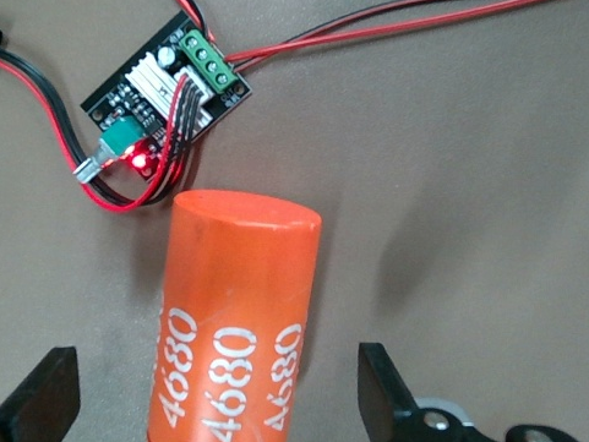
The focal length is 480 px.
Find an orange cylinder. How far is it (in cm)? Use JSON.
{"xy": [243, 250], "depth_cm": 12.4}
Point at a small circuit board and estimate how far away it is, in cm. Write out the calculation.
Pixel: (129, 107)
Endpoints: (114, 141), (218, 50)
Size in the image = √((218 − 114)² + (141 − 50)²) = 138 px
Actual size ≈ 4.6 cm
Depth = focal length × actual size / size in the image = 480 × 4.6 / 138 = 16.0 cm
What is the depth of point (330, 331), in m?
0.173
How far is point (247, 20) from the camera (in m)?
0.163
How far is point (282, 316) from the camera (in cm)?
13.0
